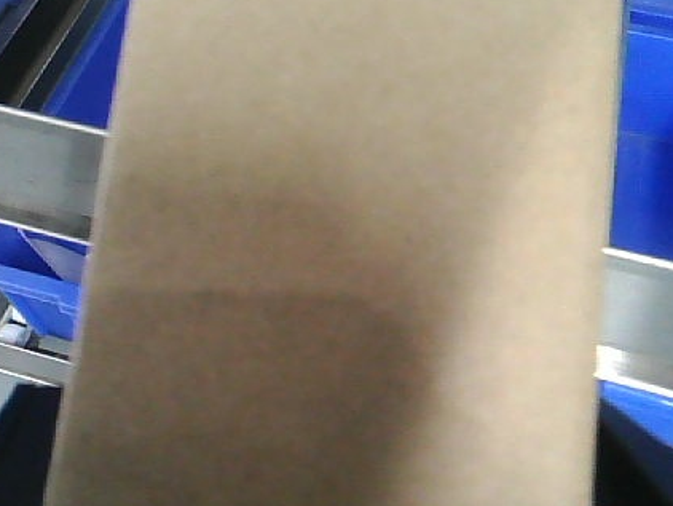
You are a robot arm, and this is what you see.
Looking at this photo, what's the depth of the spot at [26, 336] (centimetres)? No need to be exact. 97 cm.
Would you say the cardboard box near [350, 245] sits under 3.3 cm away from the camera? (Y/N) N.
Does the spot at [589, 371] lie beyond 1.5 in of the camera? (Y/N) Y.
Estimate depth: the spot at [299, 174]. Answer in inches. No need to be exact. 3 in.
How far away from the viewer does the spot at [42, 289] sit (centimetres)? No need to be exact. 78 cm.
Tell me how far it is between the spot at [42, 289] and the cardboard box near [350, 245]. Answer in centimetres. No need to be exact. 76 cm.
